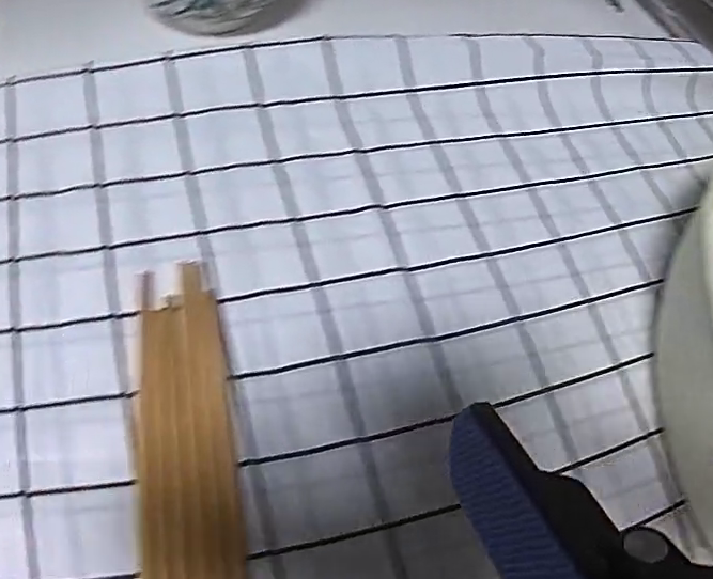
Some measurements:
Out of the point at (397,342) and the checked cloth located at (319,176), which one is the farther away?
the checked cloth located at (319,176)
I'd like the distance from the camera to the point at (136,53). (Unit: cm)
34.6 cm
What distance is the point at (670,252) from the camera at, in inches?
14.3 in
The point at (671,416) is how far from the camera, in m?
0.285 m
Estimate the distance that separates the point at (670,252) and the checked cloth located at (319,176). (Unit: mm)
216 mm
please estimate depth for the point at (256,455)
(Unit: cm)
26.1 cm
